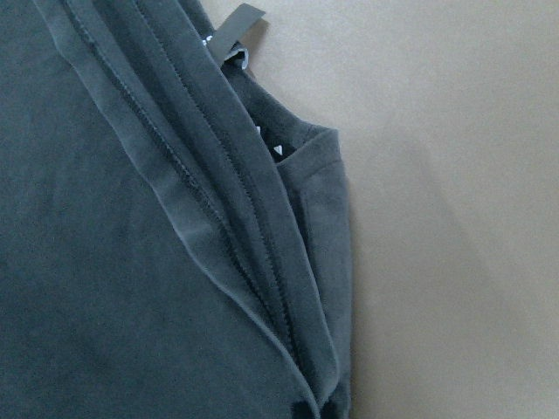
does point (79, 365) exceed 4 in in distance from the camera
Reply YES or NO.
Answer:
YES
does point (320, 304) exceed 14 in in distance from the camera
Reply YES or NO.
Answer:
NO
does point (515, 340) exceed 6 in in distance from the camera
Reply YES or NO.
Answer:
YES
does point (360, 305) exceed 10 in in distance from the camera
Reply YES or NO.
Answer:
NO
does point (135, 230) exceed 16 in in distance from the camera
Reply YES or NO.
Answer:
NO
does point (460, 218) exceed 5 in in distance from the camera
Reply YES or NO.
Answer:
YES
